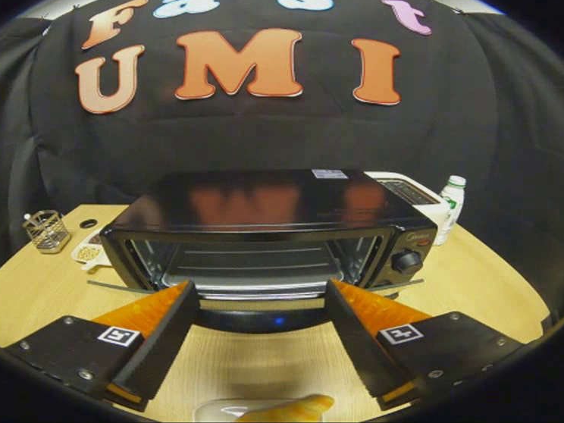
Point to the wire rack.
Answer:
[249,268]

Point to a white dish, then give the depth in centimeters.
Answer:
(91, 253), 43.6 centimeters

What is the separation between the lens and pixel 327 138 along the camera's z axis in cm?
84.4

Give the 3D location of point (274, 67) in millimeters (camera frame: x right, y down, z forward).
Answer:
(-14, -567, 717)

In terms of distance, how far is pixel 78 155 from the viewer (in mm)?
851

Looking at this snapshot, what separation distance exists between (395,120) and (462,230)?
1.669 ft

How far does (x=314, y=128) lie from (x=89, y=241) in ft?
2.678

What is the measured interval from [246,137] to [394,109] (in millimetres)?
567

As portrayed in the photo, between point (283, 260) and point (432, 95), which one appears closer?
point (283, 260)

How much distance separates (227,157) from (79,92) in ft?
2.678

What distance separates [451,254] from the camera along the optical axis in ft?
1.557

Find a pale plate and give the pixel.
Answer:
(218, 411)

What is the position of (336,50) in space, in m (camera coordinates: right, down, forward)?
(0.209, -0.644, 0.683)

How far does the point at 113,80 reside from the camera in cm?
69.8

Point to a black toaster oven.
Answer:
(264,210)

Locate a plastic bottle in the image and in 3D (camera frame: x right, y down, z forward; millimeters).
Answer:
[455, 201], at (361, -19, 421)

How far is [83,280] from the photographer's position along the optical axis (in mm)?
360

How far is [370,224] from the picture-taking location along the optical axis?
0.235 metres

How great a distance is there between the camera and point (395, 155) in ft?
2.826

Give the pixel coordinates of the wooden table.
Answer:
(476, 282)

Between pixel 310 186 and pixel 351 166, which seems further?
pixel 351 166

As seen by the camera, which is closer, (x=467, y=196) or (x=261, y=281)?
(x=261, y=281)

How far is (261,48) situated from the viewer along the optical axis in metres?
0.681
